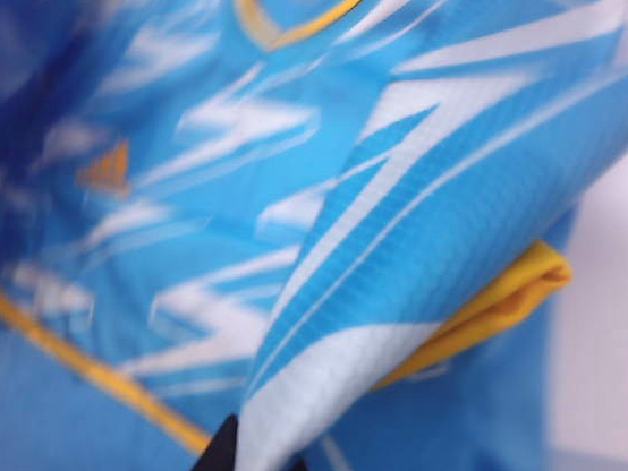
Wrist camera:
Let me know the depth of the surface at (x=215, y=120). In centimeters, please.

28.0 centimeters

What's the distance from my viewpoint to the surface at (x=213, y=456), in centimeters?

8.4 centimeters

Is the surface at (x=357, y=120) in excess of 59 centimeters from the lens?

nope

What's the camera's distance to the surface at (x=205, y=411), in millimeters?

227 millimeters

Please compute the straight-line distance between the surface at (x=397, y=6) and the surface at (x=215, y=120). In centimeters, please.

10.9 centimeters

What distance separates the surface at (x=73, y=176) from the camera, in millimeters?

299 millimeters

